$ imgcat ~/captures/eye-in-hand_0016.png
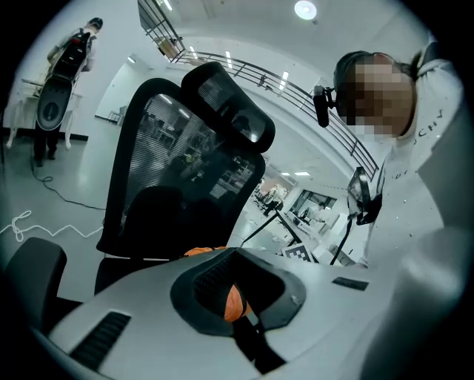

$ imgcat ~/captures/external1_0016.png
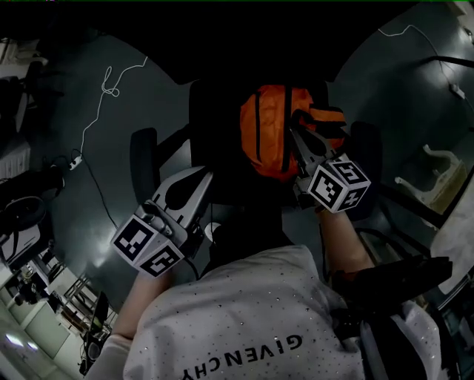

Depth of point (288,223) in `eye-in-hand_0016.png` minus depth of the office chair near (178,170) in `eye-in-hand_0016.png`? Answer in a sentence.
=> Relative to the office chair near (178,170) in `eye-in-hand_0016.png`, point (288,223) in `eye-in-hand_0016.png` is further back by 80.5 cm.
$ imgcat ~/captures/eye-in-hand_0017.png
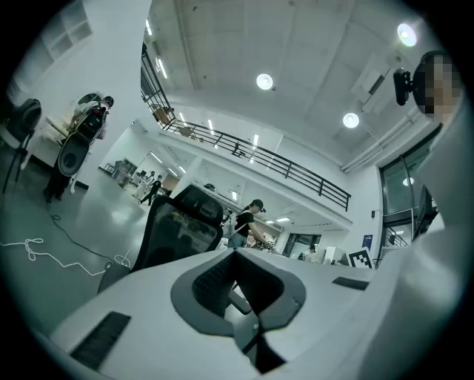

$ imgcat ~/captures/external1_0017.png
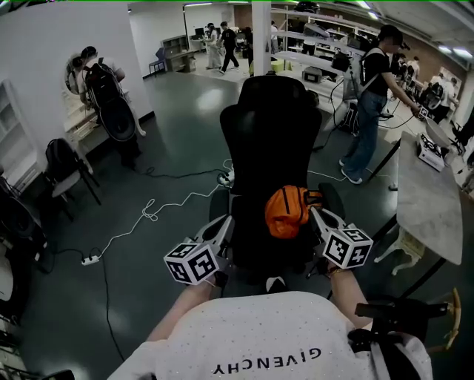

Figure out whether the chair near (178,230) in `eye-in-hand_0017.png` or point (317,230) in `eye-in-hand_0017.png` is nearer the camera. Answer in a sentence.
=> From the camera's viewpoint, the closer of point (317,230) in `eye-in-hand_0017.png` and the chair near (178,230) in `eye-in-hand_0017.png` is the chair near (178,230) in `eye-in-hand_0017.png`.
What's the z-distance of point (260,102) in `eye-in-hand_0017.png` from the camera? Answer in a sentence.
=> Along the camera's viewing axis, point (260,102) in `eye-in-hand_0017.png` is 411.6 cm out.
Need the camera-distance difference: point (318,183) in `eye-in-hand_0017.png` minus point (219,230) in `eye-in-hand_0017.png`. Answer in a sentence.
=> Along the optical axis, point (318,183) in `eye-in-hand_0017.png` lies beyond point (219,230) in `eye-in-hand_0017.png` by 252.5 cm.
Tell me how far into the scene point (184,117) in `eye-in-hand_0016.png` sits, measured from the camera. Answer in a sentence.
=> The estimated depth of point (184,117) in `eye-in-hand_0016.png` from the camera is 27.4 cm.
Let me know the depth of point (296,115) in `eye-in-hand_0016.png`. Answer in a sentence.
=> From the lens, point (296,115) in `eye-in-hand_0016.png` is about 203.5 cm away.
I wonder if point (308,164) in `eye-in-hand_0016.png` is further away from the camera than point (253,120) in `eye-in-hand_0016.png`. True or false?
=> True.
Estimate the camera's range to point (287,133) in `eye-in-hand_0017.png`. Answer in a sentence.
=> Point (287,133) in `eye-in-hand_0017.png` has a depth from the camera of 376.6 cm.
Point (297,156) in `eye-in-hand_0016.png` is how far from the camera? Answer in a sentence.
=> The distance from the camera to point (297,156) in `eye-in-hand_0016.png` is 372.5 cm.
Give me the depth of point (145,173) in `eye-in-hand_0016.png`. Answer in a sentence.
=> Along the camera's viewing axis, point (145,173) in `eye-in-hand_0016.png` is 24.7 cm out.
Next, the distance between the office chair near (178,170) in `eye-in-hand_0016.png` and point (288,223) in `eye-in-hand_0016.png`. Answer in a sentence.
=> The actual distance between the office chair near (178,170) in `eye-in-hand_0016.png` and point (288,223) in `eye-in-hand_0016.png` is close to 115.7 cm.
